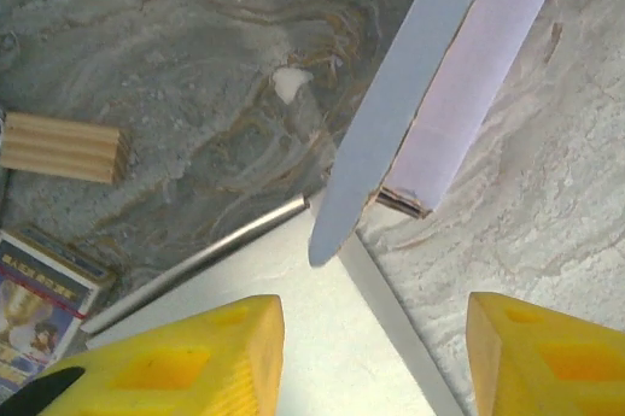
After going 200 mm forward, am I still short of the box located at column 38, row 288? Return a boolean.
false

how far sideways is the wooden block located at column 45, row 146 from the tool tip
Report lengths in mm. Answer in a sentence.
Compared with the fingertips, the wooden block located at column 45, row 146 sits off to the side by 171 mm left.

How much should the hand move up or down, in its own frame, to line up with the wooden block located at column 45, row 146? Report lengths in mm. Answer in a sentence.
The up/down offset of the wooden block located at column 45, row 146 from the tool axis, in the gripper frame, is 36 mm down.

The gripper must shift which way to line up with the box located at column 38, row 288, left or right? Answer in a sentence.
Relative to the gripper, the box located at column 38, row 288 is on the left.

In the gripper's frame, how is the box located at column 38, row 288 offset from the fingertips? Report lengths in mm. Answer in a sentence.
Measured from the fingertips in the gripper's own frame, the box located at column 38, row 288 lies 173 mm left, 101 mm down and 115 mm forward.

